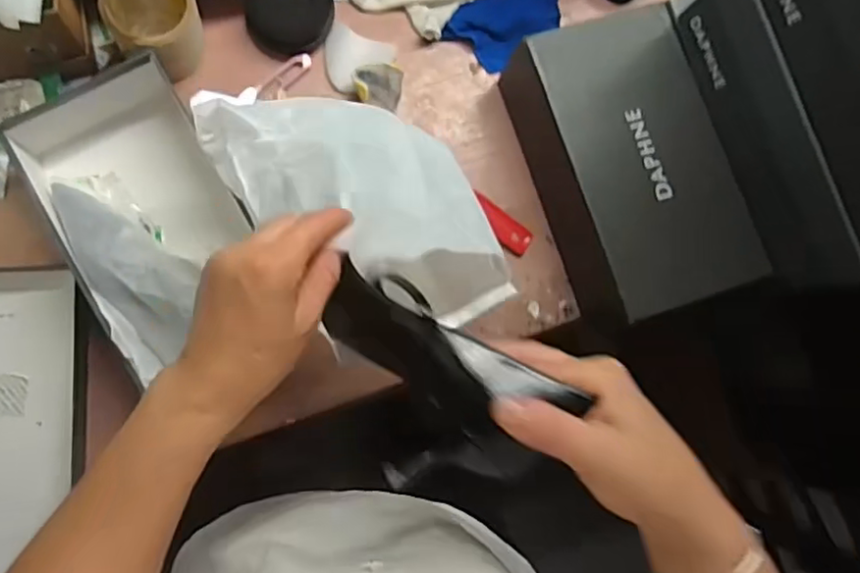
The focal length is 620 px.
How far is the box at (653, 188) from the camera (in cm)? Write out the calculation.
Endpoints: (579, 23), (682, 307)
Real size ≈ 30.8 cm
Apparent size = √((682 - 579)² + (307 - 23)²) = 302 px
Depth = focal length × real size / apparent size = 620 × 30.8 / 302 = 63.2 cm
